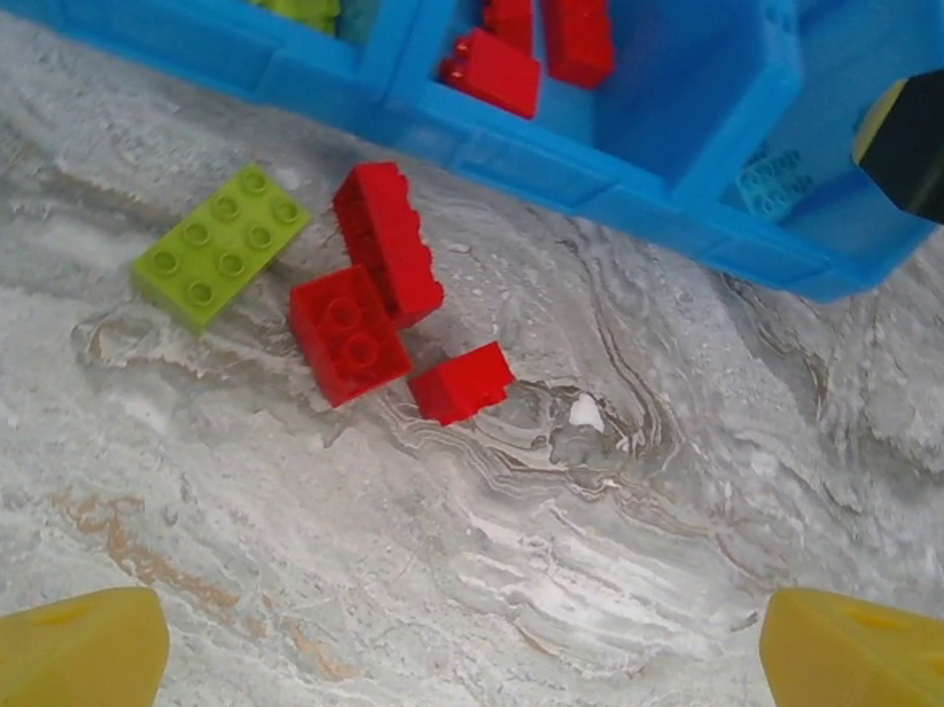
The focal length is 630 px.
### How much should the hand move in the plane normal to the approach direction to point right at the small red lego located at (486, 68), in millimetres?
Shift 11 mm to the right and 80 mm up.

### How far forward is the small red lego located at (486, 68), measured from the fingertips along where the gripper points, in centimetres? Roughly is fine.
The small red lego located at (486, 68): 26 cm.

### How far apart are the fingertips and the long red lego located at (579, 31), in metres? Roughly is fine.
Close to 0.34 m.

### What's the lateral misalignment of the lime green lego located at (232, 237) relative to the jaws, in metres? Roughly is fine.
Something like 0.09 m to the left.

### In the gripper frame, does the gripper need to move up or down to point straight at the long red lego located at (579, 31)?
To aim directly at the long red lego located at (579, 31), the end effector must shift, in its own frame, up.

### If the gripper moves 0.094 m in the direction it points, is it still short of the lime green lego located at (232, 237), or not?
yes

